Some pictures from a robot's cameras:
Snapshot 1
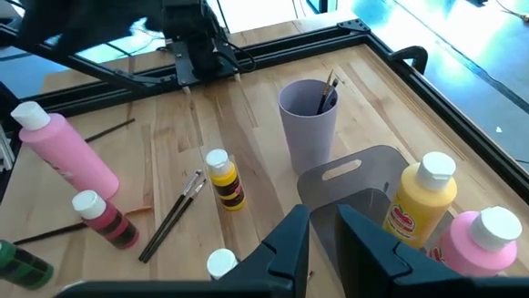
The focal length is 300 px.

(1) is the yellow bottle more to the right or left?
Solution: Right
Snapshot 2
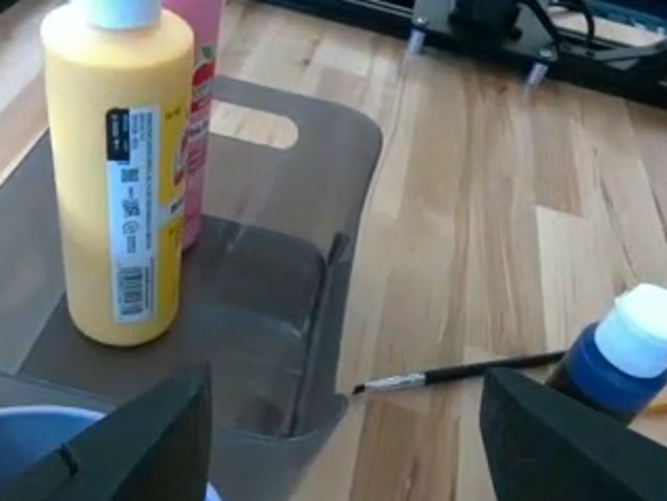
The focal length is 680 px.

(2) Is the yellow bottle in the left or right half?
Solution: Left
